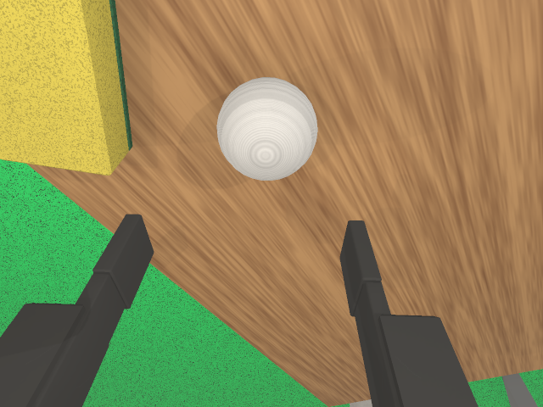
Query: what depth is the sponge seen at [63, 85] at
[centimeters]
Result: Roughly 15.3 cm from the viewpoint.
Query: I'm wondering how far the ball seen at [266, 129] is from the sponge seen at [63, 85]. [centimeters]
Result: 10.4 cm or so.
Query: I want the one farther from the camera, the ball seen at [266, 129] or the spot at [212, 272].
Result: The spot at [212, 272] is deeper.
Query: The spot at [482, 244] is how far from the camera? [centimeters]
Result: Its depth is about 26.9 cm.
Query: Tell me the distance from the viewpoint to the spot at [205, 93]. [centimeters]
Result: Maybe 19.2 cm.
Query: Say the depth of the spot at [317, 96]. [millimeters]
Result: The spot at [317, 96] sits about 191 mm away.
